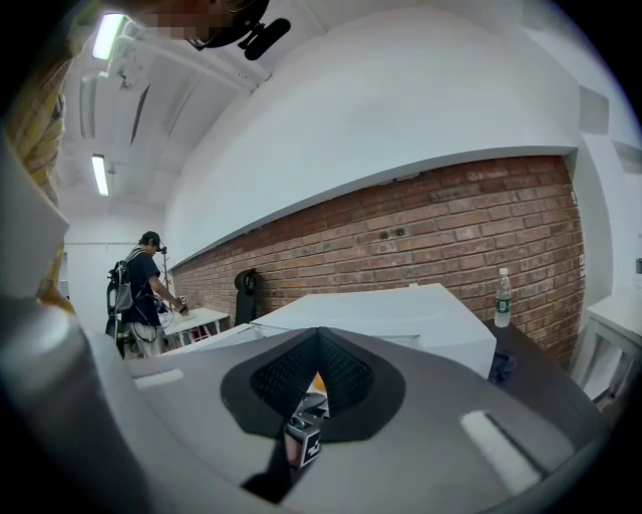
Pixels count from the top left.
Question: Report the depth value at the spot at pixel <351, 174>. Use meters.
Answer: 0.578 m

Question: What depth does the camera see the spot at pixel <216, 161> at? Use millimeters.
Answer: 1200 mm

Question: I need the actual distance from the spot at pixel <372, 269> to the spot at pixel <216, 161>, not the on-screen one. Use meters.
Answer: 1.721 m

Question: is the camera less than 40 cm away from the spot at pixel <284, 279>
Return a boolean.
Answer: False

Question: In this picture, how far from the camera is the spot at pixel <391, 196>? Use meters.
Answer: 0.623 m

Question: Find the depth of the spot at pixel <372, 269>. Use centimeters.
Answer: 68.0 cm

